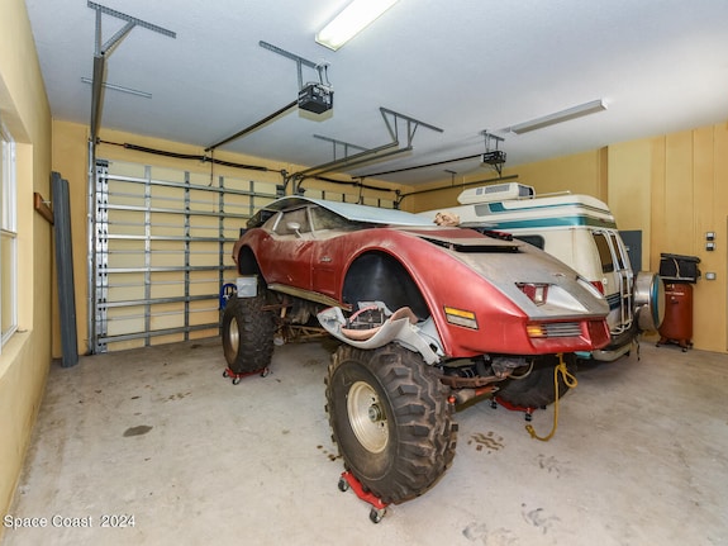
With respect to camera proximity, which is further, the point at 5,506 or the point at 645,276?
the point at 645,276

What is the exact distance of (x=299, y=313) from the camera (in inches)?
168

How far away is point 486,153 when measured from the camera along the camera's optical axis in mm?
6496

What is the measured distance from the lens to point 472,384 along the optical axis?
96.8 inches

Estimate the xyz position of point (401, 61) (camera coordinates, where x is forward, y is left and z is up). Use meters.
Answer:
(3.79, -0.42, 2.34)

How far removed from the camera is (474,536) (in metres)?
2.01

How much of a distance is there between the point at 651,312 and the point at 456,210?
3.10m

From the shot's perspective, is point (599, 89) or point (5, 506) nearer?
point (5, 506)

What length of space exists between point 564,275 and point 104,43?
473cm

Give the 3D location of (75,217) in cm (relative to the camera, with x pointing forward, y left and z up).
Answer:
(555, 483, 93)

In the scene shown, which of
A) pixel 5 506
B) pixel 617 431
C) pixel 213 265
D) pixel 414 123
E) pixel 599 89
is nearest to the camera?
pixel 5 506

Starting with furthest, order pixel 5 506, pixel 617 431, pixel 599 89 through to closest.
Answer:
pixel 599 89 → pixel 617 431 → pixel 5 506

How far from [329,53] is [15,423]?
4.20m

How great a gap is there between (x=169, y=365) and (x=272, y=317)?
1965 millimetres

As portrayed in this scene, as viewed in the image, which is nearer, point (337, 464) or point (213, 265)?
point (337, 464)

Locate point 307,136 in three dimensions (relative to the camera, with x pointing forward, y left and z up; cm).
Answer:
(624, 105, 251)

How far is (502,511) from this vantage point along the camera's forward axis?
2227 mm

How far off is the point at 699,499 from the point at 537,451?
977mm

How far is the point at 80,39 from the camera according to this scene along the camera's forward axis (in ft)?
11.0

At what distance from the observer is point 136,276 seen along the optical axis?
6.06 metres

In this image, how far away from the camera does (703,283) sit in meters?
6.22

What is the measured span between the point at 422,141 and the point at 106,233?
5844mm

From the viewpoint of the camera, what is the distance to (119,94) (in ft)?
14.8
